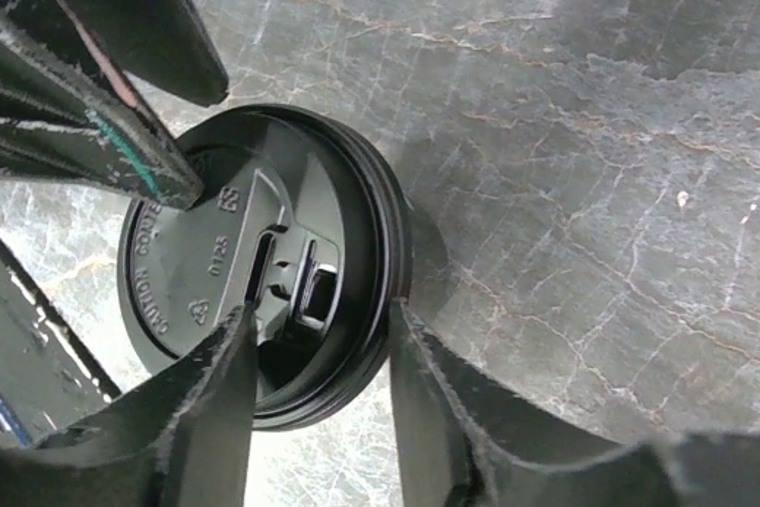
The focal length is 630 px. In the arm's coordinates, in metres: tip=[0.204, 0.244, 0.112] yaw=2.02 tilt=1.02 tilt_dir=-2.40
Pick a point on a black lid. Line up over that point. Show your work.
Black lid: at (288, 241)
Where the gripper would land: (324, 318)
Offset right in the picture ≈ -0.011 m
Offset up in the picture ≈ 0.019 m
Picture right, in the arm's axes = (cos(yaw), sin(yaw)) = (cos(2.02), sin(2.02)) = (-0.434, 0.901)
Picture up, in the arm's axes = (-sin(yaw), cos(yaw)) = (-0.901, -0.434)
Move = offset right * picture right + offset up * picture up = -0.011 * (-0.434, 0.901) + 0.019 * (-0.901, -0.434) = (-0.012, -0.018) m
Target = tip + move = (0.204, 0.244) + (-0.012, -0.018) = (0.192, 0.226) m
Length of the move = sqrt((-0.012)^2 + (-0.018)^2) = 0.022 m
Lined up before the move (within 0.02 m)? 0.022 >= 0.02, so no
